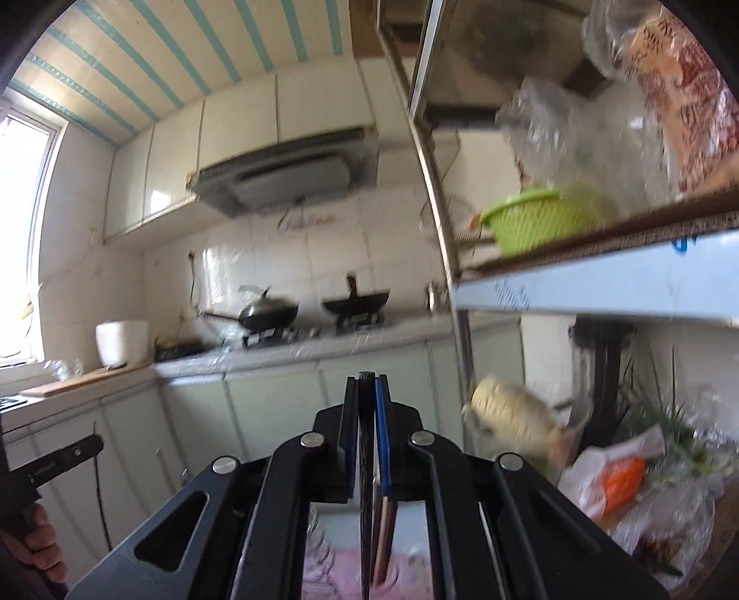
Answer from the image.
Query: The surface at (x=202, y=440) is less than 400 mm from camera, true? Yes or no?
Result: No.
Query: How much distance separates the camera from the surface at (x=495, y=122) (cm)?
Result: Looks like 50.5 cm.
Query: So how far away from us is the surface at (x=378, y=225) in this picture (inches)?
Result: The camera is 60.8 in from the surface at (x=378, y=225).
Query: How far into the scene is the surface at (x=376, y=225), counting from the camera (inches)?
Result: 60.8 in from the camera.
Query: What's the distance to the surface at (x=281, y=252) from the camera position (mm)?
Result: About 1548 mm from the camera.
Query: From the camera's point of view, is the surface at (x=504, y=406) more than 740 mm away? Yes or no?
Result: No.
